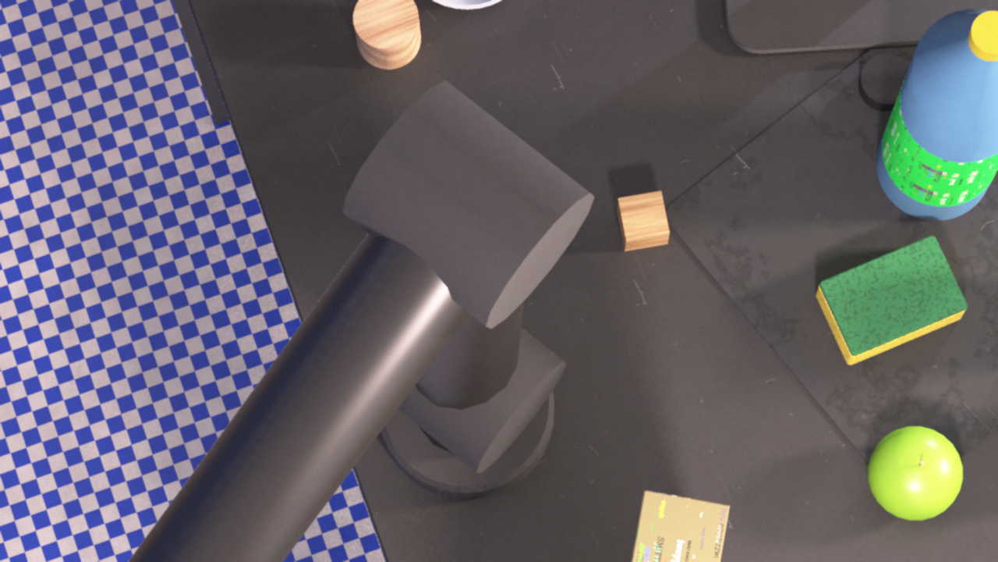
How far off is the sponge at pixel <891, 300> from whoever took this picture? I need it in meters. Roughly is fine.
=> ~2.2 metres
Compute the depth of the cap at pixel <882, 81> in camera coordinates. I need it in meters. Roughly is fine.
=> ~2.3 metres
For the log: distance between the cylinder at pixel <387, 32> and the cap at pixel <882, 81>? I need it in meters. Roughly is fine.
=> ~0.4 metres
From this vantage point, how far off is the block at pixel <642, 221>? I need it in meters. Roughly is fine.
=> ~2.3 metres
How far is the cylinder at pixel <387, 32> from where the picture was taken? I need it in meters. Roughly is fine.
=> ~2.3 metres
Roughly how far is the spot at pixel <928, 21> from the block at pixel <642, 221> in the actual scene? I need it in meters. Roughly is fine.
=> ~0.3 metres
